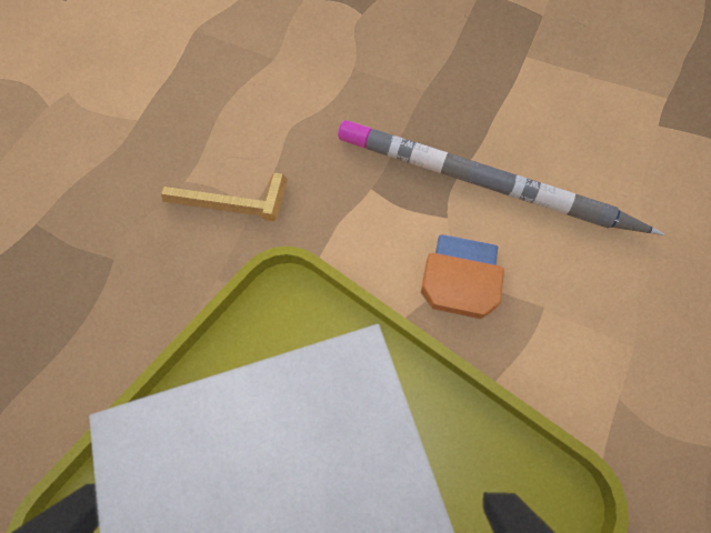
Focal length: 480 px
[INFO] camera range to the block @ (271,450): 9.2 centimeters
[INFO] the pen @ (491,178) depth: 20.6 centimeters
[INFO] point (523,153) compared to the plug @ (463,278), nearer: The plug @ (463,278)
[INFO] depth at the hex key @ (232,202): 20.3 centimeters
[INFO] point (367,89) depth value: 23.9 centimeters
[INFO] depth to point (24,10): 26.3 centimeters
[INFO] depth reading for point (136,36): 25.4 centimeters
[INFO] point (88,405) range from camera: 17.5 centimeters
